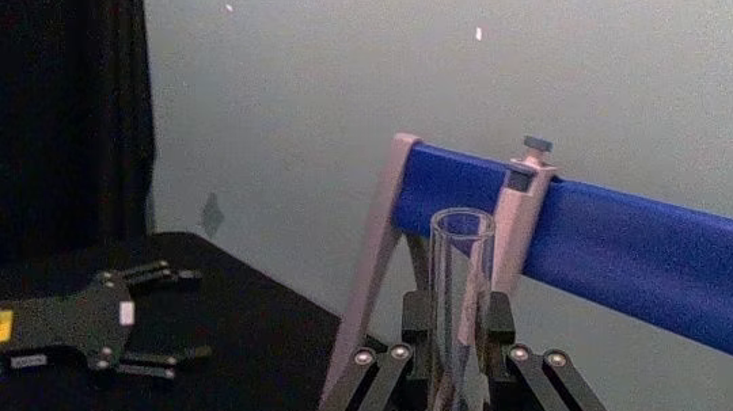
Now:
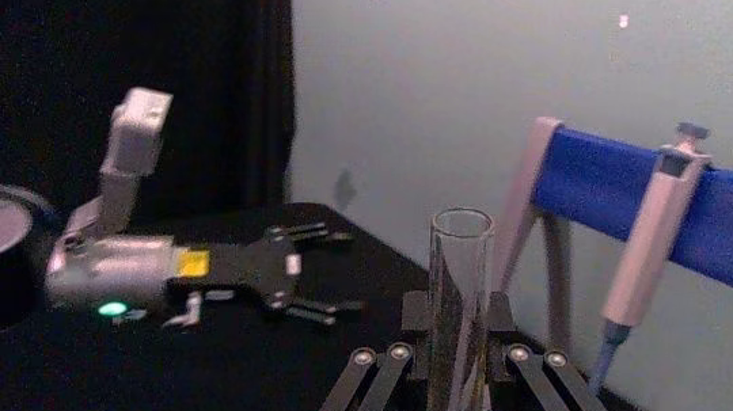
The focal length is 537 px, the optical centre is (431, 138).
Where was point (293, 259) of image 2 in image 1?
[127, 307]
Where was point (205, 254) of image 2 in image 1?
[10, 314]
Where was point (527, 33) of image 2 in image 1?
[388, 46]
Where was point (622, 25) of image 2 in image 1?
[477, 37]
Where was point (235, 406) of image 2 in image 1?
out of view
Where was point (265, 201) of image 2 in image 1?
[122, 234]
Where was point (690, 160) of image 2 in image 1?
[535, 173]
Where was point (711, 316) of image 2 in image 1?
[573, 319]
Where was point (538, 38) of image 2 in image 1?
[398, 52]
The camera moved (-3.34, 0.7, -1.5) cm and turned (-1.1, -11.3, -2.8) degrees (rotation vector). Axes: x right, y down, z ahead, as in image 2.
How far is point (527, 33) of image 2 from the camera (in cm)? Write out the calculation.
Match in image 1: (388, 46)
Lens distortion: small
With the camera's turn undone = (388, 46) rotated by (1.1, 11.3, 2.8) degrees = (499, 35)
Disparity in x = 499 - 527 = -28 px
Pixels from centre = 499 - 431 = 68 px
Depth = (focal length * move right - pixels from centre * move ahead) / disparity = (537 * (-3.34) - 68 * (-1.5)) / (-28) = (-1793.58 - (-102)) / (-28) = -1691.58 / (-28) = 60.4 cm
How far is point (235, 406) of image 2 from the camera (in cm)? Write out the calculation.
Match in image 1: out of view, so can't triangulate
Depth ~ 46.3 cm
